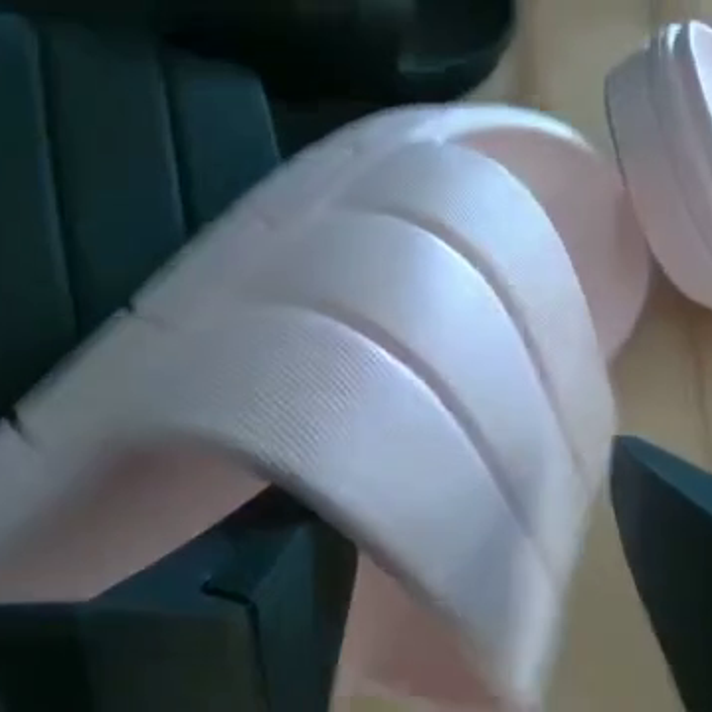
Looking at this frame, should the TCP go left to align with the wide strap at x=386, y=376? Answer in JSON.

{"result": true}

